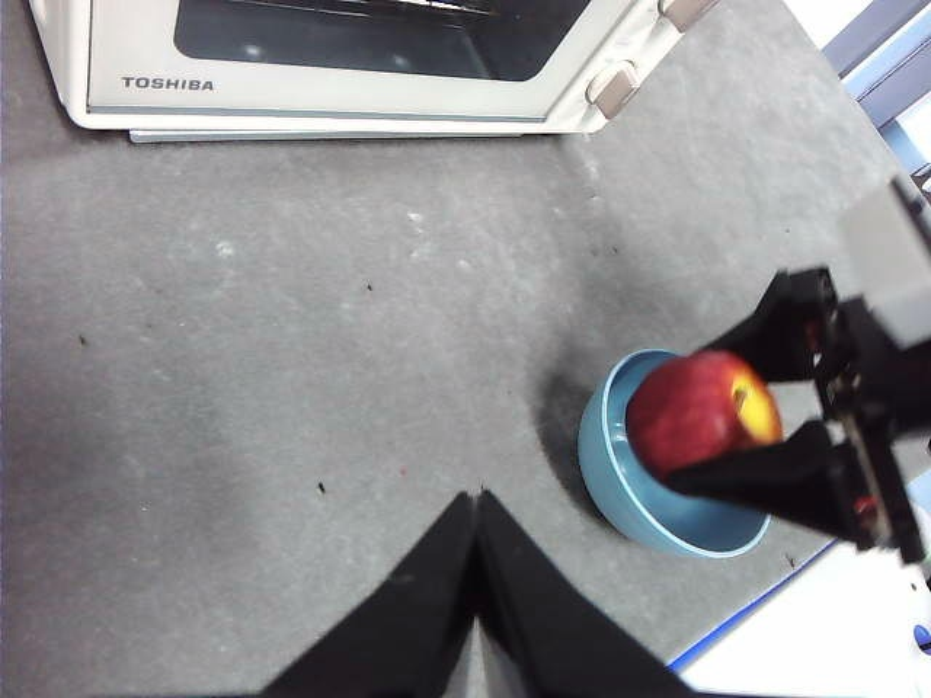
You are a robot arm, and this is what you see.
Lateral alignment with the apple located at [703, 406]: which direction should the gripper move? right
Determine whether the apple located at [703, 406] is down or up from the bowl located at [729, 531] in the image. up
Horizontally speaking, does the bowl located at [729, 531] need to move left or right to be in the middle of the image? left
